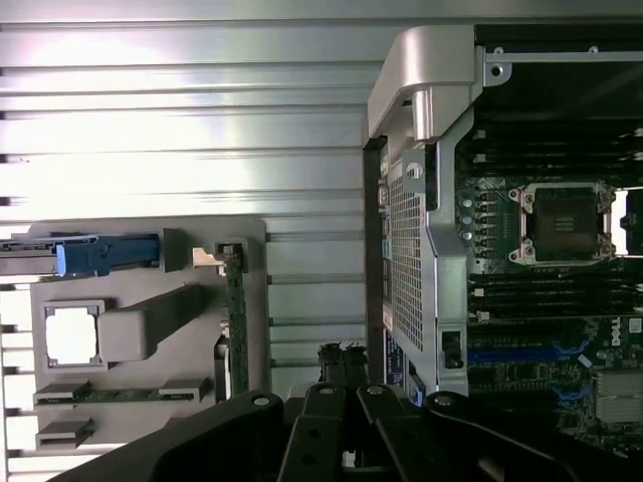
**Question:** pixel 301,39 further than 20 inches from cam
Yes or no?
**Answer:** No

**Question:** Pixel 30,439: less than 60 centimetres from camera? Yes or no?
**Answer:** Yes

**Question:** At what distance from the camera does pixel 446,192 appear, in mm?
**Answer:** Its depth is about 218 millimetres.

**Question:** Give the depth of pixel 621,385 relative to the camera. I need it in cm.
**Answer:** It's roughly 35.5 centimetres from the lens.

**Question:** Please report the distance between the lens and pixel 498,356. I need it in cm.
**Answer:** Looks like 35.4 centimetres.

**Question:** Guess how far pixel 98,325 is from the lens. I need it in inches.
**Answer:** Roughly 8.8 inches from the viewpoint.

